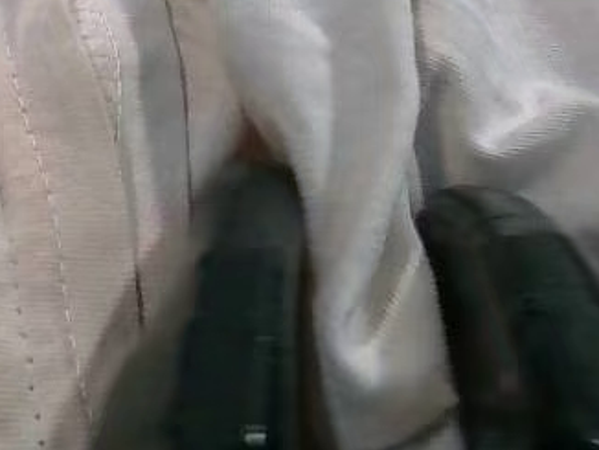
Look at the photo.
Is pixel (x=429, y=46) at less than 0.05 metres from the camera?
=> nope
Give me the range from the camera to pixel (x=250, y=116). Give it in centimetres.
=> 9.1
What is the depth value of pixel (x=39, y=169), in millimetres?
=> 91
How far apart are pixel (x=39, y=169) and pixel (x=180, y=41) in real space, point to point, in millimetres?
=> 28
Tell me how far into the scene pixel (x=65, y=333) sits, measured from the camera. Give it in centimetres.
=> 8.4
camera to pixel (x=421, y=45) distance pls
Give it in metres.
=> 0.103
